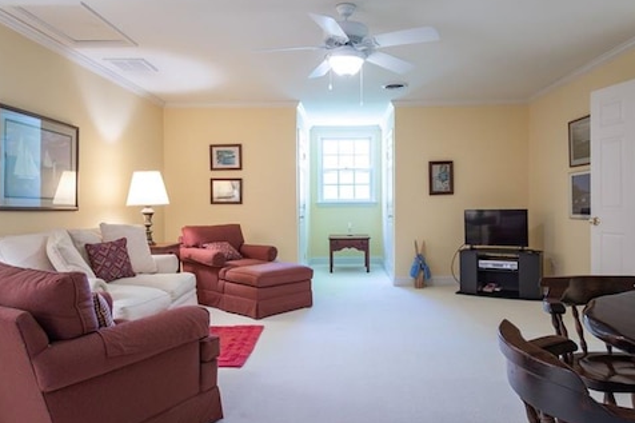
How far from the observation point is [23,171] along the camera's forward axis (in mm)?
3428

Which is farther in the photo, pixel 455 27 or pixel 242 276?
pixel 242 276

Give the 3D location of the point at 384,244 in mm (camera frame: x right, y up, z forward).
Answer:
(1153, -562, 7329)

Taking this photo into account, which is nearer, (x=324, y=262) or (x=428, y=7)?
(x=428, y=7)

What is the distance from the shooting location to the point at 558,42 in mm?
3623

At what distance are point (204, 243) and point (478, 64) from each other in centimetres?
357

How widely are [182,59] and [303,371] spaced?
3.00m

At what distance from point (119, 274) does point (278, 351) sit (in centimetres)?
151

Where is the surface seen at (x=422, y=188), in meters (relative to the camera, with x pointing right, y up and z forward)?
(1.44, 0.31, 5.88)

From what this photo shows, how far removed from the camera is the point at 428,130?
5.85 meters

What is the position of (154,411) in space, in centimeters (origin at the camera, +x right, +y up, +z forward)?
(-73, -90, 200)

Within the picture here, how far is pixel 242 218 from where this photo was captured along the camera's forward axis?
593cm

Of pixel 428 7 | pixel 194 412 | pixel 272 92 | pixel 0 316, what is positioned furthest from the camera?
pixel 272 92

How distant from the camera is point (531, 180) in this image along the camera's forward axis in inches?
224

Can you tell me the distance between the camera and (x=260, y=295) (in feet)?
14.1

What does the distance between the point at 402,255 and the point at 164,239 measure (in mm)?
3246

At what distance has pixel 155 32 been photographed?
346 cm

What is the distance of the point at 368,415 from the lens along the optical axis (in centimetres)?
232

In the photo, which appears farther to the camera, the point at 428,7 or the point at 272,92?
the point at 272,92

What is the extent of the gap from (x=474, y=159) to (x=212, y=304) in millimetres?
3840

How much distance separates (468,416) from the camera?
2.27 m

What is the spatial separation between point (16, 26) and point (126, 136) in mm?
1783

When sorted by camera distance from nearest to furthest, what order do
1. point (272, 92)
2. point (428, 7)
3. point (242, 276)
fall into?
point (428, 7) → point (242, 276) → point (272, 92)
